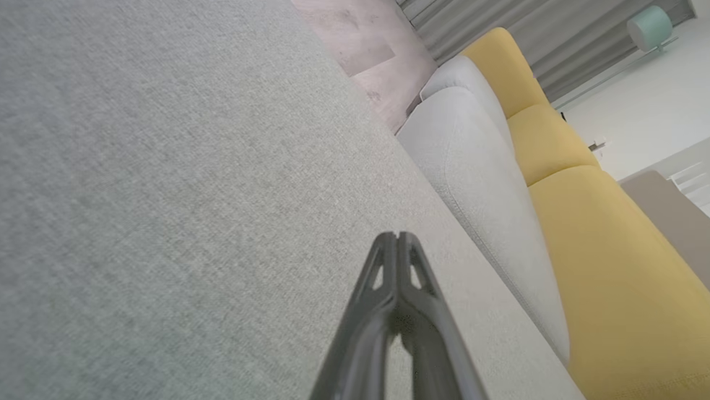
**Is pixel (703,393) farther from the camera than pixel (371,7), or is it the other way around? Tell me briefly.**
Pixel (371,7) is the farther one.

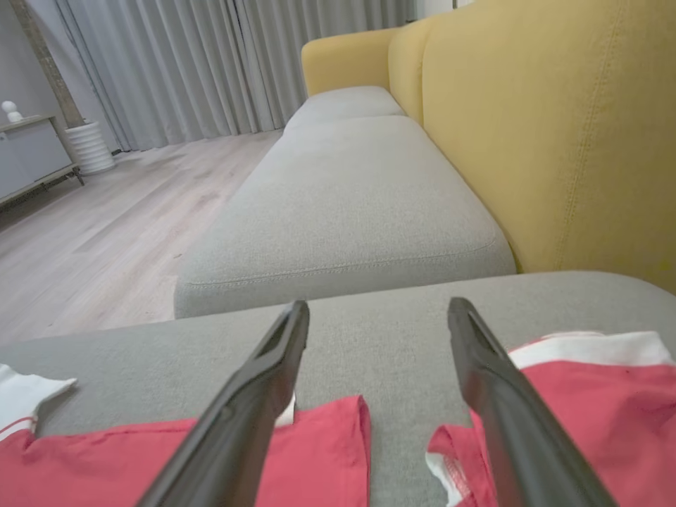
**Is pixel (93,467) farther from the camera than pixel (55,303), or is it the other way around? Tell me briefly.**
Pixel (55,303) is the farther one.

